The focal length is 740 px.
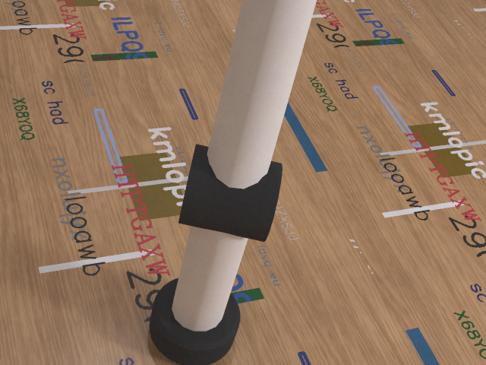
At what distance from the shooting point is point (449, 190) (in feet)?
2.94

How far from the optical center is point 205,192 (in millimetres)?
523

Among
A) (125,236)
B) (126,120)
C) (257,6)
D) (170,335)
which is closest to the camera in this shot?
(257,6)

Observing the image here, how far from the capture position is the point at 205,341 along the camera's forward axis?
63.9cm

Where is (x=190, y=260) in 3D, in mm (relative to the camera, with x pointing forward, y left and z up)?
(590, 42, -62)

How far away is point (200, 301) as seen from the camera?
0.61 metres

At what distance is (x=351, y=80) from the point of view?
101.2 centimetres

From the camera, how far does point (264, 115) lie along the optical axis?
0.49 meters

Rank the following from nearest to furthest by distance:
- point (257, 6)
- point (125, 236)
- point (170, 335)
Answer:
point (257, 6) < point (170, 335) < point (125, 236)

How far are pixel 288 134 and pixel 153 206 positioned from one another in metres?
0.21

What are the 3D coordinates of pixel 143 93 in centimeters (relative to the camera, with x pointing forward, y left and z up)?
(90.4, 12.1, 10.8)

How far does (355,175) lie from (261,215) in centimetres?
37.5

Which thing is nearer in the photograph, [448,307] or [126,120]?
[448,307]

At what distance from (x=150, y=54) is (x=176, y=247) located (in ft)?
1.05

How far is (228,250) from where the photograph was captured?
56.7 cm

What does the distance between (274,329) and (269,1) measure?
355 mm

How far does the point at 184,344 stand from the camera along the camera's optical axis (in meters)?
0.64

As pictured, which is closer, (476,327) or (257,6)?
(257,6)

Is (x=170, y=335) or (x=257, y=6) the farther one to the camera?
(x=170, y=335)

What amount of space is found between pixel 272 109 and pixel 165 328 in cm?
24.4

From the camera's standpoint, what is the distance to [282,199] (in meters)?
0.83

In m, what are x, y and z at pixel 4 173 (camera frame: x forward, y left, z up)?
(0.771, 0.248, 0.009)

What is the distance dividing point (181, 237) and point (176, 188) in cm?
6.8
